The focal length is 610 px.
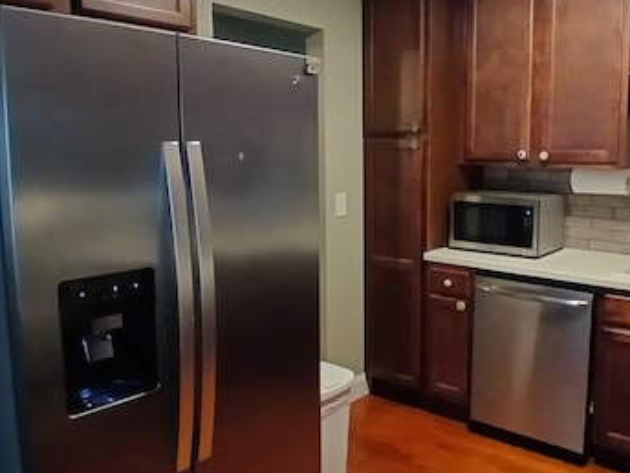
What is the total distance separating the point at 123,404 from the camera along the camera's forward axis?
168 centimetres

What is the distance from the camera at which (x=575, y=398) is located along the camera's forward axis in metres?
2.68

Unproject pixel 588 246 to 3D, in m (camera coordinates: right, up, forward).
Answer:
(1.50, -0.06, 3.16)

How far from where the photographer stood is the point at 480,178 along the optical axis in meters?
3.54

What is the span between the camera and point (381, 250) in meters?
3.43

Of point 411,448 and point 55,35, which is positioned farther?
point 411,448

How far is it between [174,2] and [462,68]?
5.54 feet

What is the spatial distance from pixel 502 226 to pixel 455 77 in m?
0.88

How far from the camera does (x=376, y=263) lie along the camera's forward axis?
11.4 feet

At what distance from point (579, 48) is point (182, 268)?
221 cm

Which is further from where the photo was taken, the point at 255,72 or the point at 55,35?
the point at 255,72

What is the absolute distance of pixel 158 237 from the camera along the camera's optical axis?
167cm

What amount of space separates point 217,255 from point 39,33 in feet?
2.26

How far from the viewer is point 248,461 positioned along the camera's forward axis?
1955 millimetres

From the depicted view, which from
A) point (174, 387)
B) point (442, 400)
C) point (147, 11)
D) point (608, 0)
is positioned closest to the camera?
point (174, 387)

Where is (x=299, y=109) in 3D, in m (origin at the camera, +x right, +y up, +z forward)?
(-0.04, 0.40, 1.95)

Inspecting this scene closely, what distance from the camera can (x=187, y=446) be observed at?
1784 mm

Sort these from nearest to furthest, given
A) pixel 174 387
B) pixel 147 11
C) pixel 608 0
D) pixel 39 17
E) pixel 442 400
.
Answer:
pixel 39 17 < pixel 174 387 < pixel 147 11 < pixel 608 0 < pixel 442 400

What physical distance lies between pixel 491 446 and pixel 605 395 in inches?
25.0

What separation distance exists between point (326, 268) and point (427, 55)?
4.12 feet

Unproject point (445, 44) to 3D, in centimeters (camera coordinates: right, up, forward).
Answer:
(71, 103, 319)

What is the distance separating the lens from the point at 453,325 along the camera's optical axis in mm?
3151
